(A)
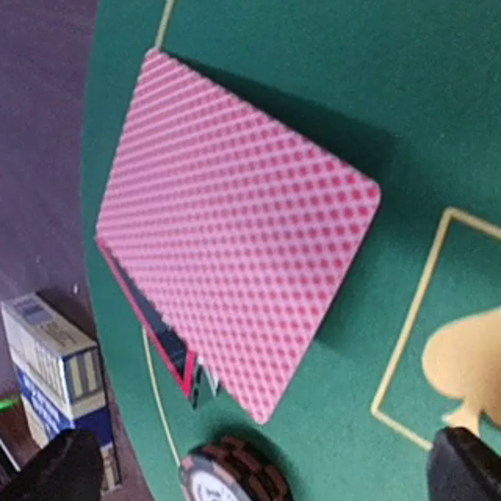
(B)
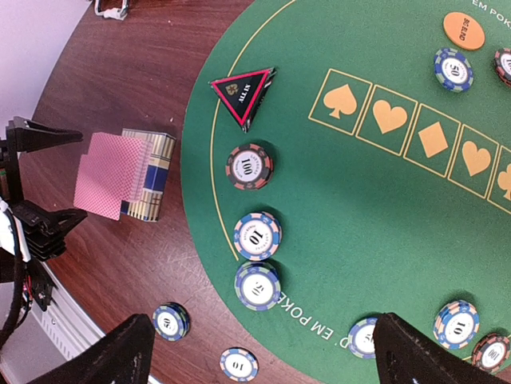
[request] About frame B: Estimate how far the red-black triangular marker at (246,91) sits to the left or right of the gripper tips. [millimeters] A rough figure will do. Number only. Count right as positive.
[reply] -15
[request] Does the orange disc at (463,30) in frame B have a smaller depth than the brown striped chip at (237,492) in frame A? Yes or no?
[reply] No
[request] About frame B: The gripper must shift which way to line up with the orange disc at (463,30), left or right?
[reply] right
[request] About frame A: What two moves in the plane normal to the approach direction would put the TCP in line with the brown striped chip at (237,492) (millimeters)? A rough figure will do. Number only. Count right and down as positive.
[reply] [-8, 54]
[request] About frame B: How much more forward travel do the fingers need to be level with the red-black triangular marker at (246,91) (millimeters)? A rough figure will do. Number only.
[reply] 196
